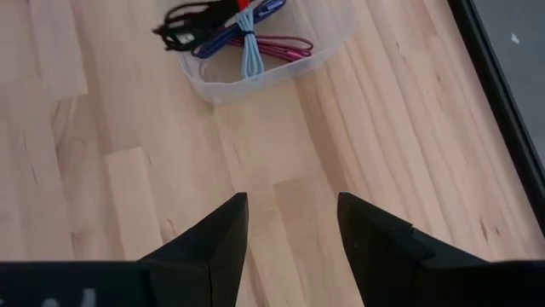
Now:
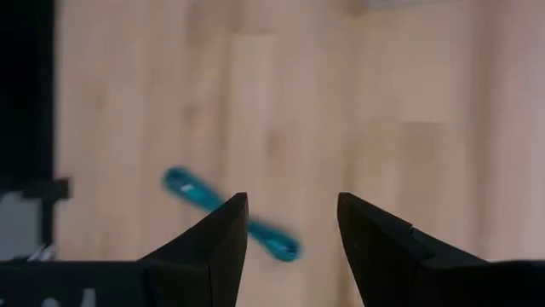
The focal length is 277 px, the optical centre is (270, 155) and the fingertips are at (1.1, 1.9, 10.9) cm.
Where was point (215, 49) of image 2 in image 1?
[91, 172]
